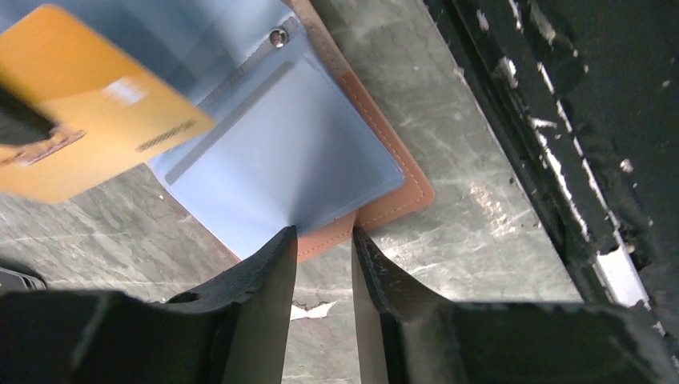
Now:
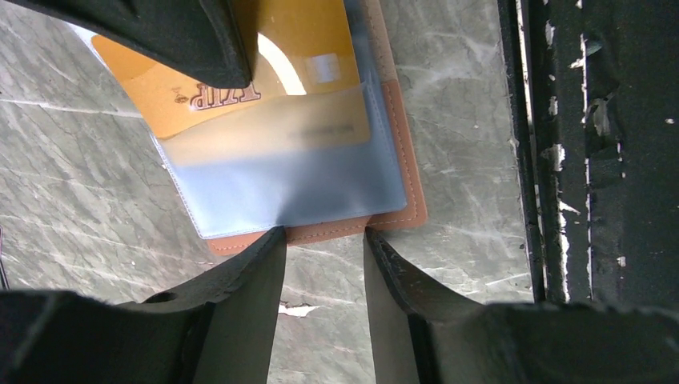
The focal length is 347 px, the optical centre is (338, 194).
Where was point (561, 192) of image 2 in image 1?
[528, 108]
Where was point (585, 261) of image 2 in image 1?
[585, 177]
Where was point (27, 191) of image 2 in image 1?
[66, 253]
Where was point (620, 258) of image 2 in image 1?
[624, 163]
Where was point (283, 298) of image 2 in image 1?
[299, 300]
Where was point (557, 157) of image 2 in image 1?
[508, 72]
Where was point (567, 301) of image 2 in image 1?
[584, 230]
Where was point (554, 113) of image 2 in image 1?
[486, 27]
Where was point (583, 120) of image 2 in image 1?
[518, 25]
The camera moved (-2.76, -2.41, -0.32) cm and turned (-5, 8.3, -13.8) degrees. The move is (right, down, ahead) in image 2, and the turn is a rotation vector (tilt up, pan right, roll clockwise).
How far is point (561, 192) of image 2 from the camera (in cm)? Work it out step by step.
Same point in image 1: (528, 108)
Lens distortion: small
Without the rotation = (528, 108) rotated by (5, -8.3, 13.8) degrees = (488, 123)
Shift in x = 488 − 561 = -73 px
Pixels from centre = 488 − 338 = 150 px
Depth = (focal length × move right − pixels from centre × move ahead) / shift = (347 × (-2.76) − 150 × (-0.32)) / (-73) = (-957.72 − (-48)) / (-73) = -909.72 / (-73) = 12.5 cm
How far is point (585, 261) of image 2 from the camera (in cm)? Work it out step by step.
Same point in image 1: (585, 177)
Lens distortion: small
Without the rotation = (585, 177) rotated by (5, -8.3, 13.8) degrees = (517, 198)
Shift in x = 517 − 585 = -68 px
Pixels from centre = 517 − 338 = 179 px
Depth = (focal length × move right − pixels from centre × move ahead) / shift = (347 × (-2.76) − 179 × (-0.32)) / (-68) = (-957.72 − (-57.28)) / (-68) = -900.44 / (-68) = 13.2 cm
